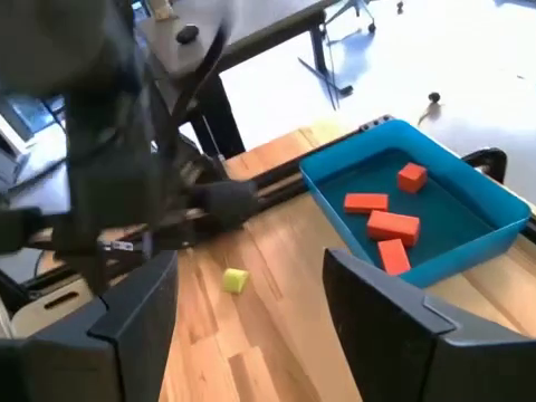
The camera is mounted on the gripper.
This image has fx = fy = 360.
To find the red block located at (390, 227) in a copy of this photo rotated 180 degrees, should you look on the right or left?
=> Left
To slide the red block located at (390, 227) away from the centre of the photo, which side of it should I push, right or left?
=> Left
